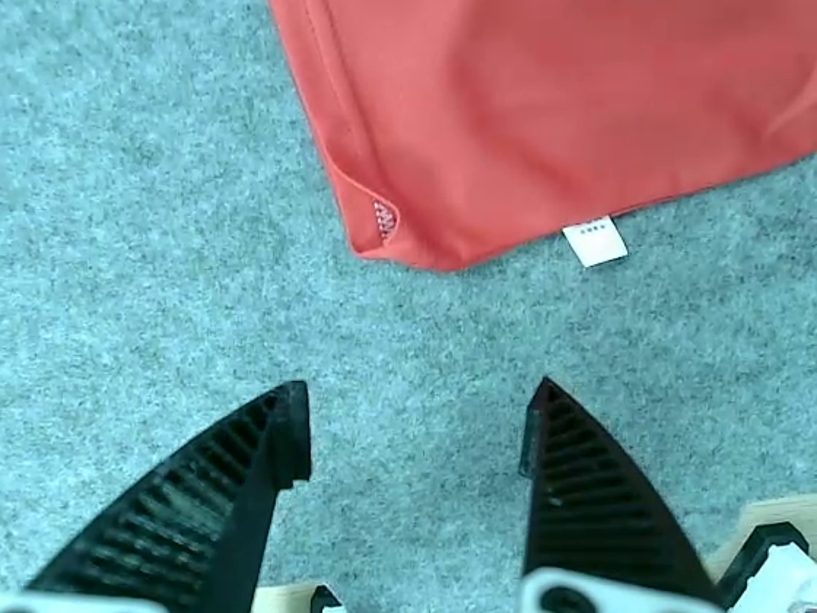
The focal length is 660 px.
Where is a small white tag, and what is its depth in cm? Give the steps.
Location: (593, 244)
Edge pixels: (572, 249), (620, 234)
Apparent span = sqrt((620 - 572)^2 + (249 - 234)^2) = 50 px
True span ≈ 1.6 cm
Distance = focal length * true span / apparent span = 660 * 1.6 / 50 = 21.1 cm
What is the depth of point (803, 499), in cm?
24.7
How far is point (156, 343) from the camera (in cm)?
23.0
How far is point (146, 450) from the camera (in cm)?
24.0
